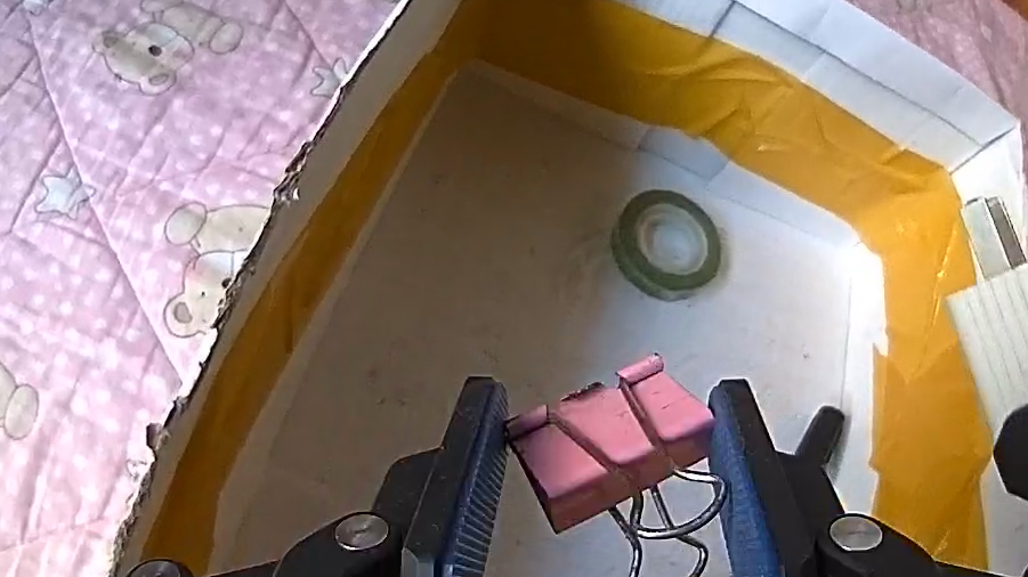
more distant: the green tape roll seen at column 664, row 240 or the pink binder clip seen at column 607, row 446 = The green tape roll.
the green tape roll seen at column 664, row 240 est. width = 5 centimeters.
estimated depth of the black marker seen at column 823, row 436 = 27 centimeters.
